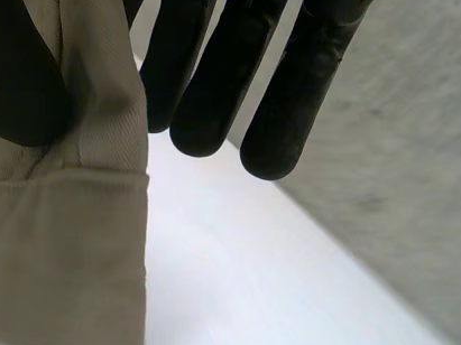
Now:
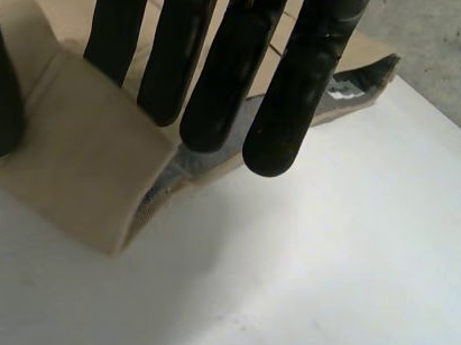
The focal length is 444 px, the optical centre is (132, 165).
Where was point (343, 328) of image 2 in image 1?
out of view
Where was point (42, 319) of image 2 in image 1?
out of view
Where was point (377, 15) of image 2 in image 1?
[299, 172]
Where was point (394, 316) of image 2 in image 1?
out of view
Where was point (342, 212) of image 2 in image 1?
out of view
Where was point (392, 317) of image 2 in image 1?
out of view
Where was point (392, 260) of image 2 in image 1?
out of view
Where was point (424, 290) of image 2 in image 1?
out of view
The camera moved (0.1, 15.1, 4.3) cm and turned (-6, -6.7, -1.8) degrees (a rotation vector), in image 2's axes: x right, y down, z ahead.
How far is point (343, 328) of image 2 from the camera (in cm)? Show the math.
Same point in image 1: out of view, so can't triangulate
Depth ≈ 14.5 cm
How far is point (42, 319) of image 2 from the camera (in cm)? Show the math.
Same point in image 1: out of view, so can't triangulate
Depth ≈ 10.0 cm
